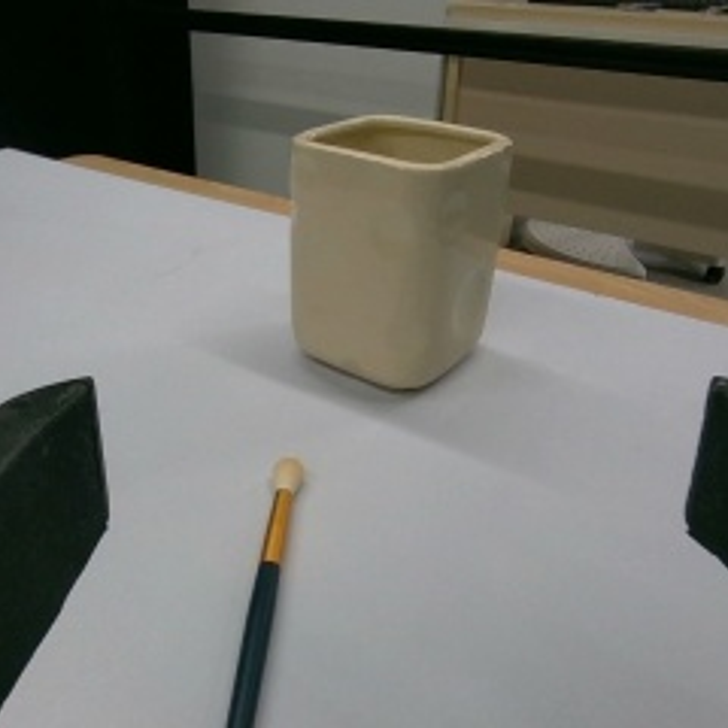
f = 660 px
Q: Report the longest visible dimension of the cup. (Unit: m) Answer in a sentence.
A: At full length, the cup measures close to 0.134 m.
Q: Wider than 0.05 m? I mean the cup. True or false?
A: True.
Q: If you measured straight from the brush at column 259, row 605 to the cup at column 395, row 253 with a ruler, what would you get? (Unit: m) Answer in a sentence.
A: Taking depth into account, the brush and the cup are 0.144 m apart.
Q: Report the depth value at the cup. (Unit: m) Answer in a sentence.
A: The cup is at a depth of 0.267 m.
